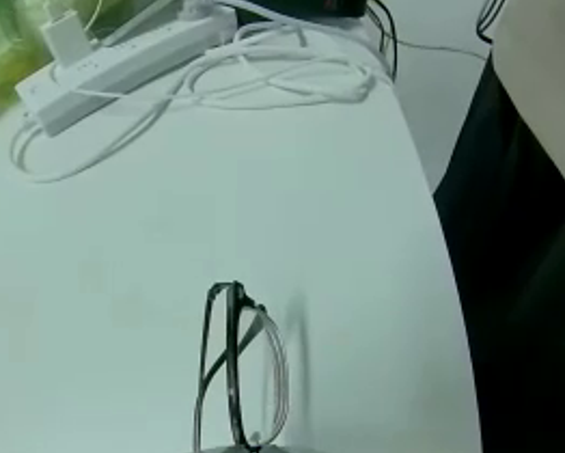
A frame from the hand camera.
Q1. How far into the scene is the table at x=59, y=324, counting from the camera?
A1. 16.6 cm.

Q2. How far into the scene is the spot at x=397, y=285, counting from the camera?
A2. 19.0 cm.

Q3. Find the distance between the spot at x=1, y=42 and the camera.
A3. 28.1 cm.

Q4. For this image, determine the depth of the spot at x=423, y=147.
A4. 95.3 cm.

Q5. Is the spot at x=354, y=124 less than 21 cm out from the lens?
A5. No.

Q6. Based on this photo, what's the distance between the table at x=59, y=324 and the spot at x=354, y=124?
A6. 27.0 cm.

